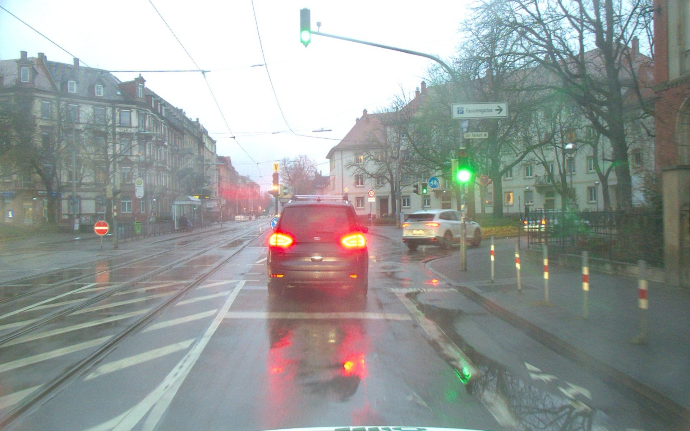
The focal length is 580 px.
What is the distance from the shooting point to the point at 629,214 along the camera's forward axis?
1233 centimetres

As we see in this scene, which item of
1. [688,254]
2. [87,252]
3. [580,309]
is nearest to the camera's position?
[580,309]

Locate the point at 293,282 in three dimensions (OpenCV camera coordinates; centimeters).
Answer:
(-94, 111, 955)

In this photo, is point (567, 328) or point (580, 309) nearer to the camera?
point (567, 328)

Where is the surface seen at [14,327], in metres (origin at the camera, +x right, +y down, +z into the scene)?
(-4.61, 1.51, 7.96)

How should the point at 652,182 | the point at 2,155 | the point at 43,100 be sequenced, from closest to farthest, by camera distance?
the point at 652,182
the point at 2,155
the point at 43,100

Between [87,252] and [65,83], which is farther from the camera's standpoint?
[65,83]

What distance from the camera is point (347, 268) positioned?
9.69m

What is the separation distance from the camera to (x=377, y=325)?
8.17 m

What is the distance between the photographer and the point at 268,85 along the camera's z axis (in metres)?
27.5

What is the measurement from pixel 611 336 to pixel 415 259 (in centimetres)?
896

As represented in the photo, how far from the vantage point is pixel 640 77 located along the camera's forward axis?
110ft

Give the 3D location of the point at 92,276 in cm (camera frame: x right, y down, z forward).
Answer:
(-1152, 271, 2587)

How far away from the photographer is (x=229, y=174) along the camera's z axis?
88.5 feet

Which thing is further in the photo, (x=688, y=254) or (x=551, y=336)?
(x=688, y=254)

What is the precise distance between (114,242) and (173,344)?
850 inches

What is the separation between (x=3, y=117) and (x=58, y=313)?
1756 cm

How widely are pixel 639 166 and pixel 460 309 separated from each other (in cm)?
567

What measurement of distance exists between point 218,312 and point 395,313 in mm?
2785

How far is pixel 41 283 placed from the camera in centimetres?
2503

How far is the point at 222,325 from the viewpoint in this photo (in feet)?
26.3

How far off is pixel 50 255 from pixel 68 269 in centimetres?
95

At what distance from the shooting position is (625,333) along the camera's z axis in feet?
22.4
